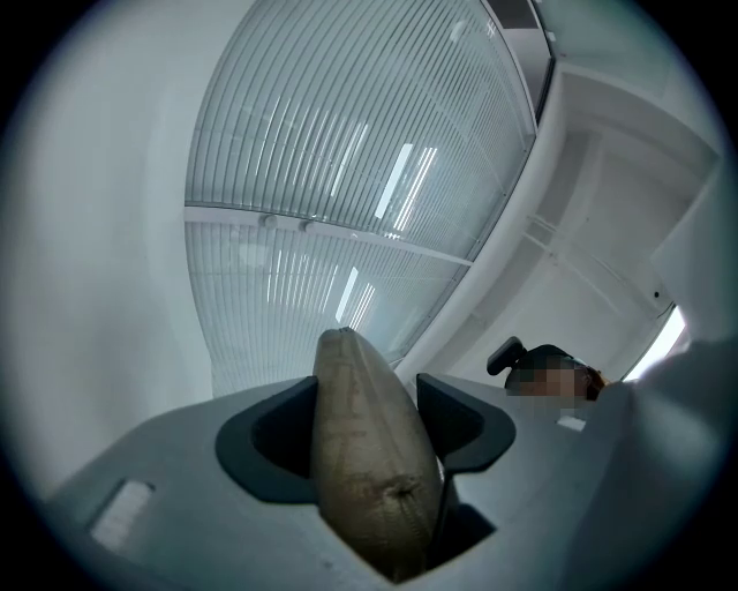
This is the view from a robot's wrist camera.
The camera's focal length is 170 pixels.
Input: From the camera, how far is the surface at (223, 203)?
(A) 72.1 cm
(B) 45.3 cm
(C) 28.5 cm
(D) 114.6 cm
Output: (C) 28.5 cm
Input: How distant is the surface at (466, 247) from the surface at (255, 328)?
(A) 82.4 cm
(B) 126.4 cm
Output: (B) 126.4 cm
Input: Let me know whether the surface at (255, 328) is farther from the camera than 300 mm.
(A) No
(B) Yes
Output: (B) Yes
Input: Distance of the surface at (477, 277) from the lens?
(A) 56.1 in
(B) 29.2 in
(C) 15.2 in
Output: (A) 56.1 in
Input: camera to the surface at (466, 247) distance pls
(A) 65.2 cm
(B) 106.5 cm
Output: (B) 106.5 cm
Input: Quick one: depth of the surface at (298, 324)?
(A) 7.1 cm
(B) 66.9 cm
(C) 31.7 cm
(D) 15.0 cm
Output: (B) 66.9 cm
